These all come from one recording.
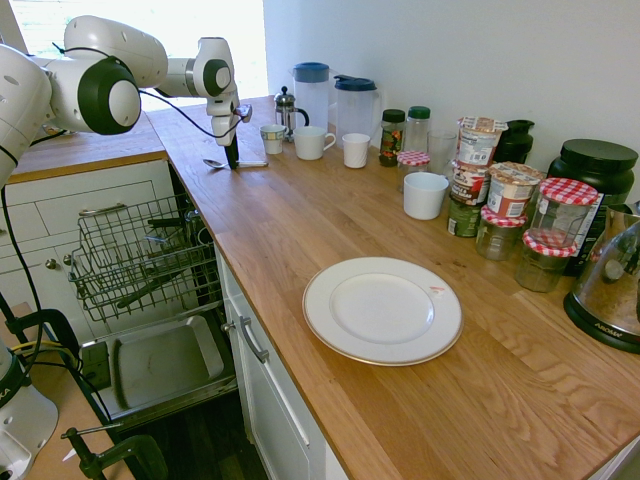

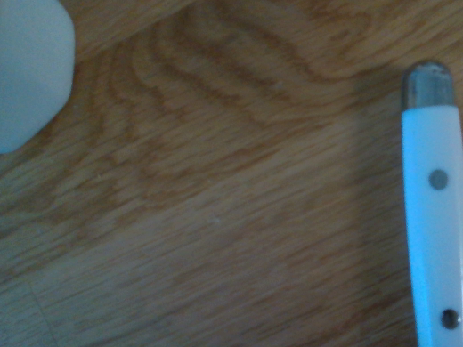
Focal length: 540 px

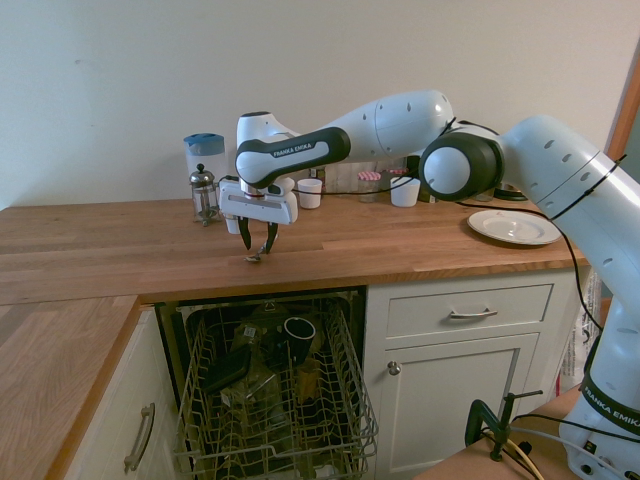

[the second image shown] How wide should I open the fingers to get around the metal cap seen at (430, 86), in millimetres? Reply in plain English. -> My estimate is 12 mm.
